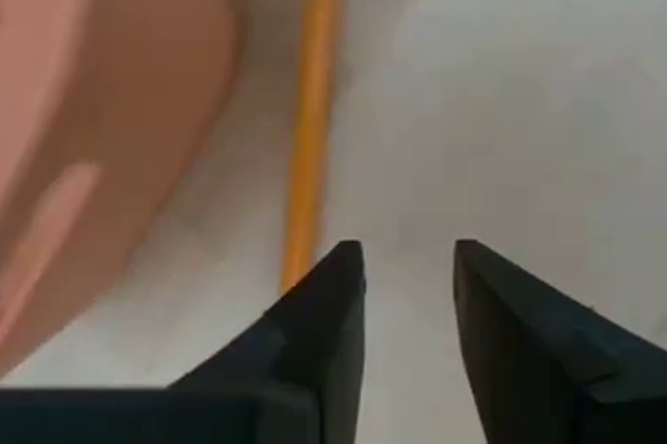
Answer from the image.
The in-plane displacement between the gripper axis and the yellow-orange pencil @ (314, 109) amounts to 2 centimeters left and 2 centimeters up.
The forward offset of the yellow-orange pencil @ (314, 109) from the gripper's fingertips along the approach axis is 4 centimeters.
